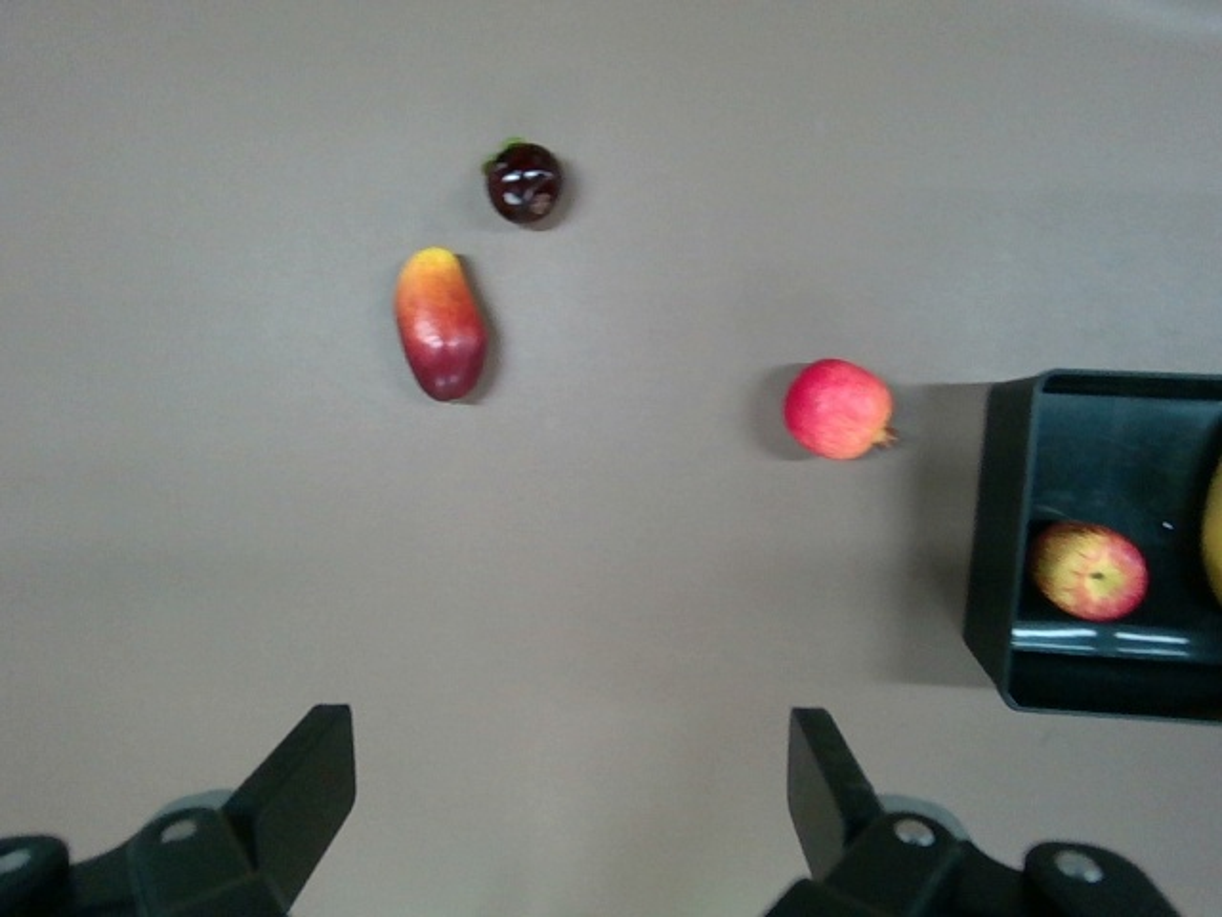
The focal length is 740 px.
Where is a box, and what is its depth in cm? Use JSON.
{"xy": [1117, 449], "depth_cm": 58.8}
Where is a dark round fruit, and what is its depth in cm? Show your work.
Pixel: (524, 176)
Edges: (496, 154), (551, 210)
Apparent span = √((551 − 496)² + (210 − 154)²) = 78 px
Physical span ≈ 5.8 cm
Depth = focal length × physical span / apparent span = 740 × 5.8 / 78 = 55.0 cm
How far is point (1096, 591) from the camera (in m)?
0.54
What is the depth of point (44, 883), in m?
0.10
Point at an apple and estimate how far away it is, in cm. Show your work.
Pixel: (1089, 568)
Edges: (1089, 524), (1089, 619)
Apparent span = 619 − 524 = 95 px
Physical span ≈ 7.1 cm
Depth = focal length × physical span / apparent span = 740 × 7.1 / 95 = 55.3 cm
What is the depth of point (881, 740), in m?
0.64
